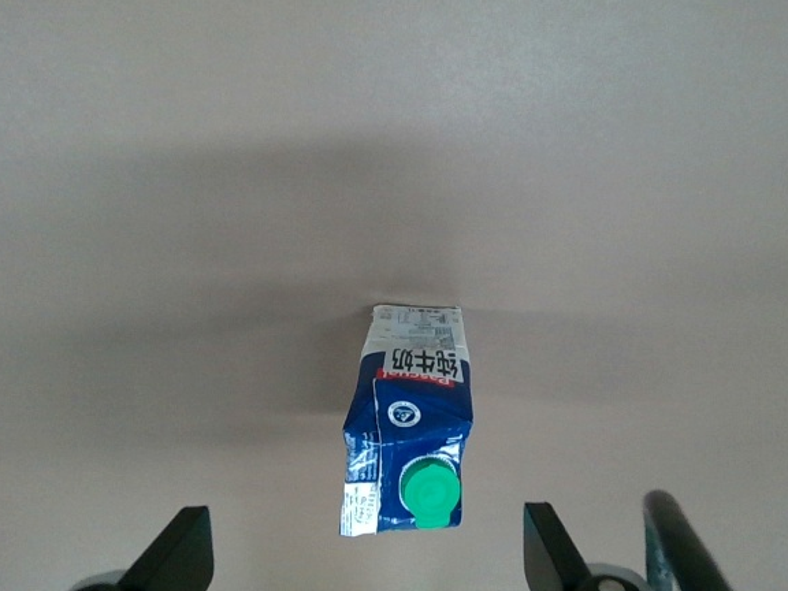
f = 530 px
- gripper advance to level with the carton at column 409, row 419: 5 inches
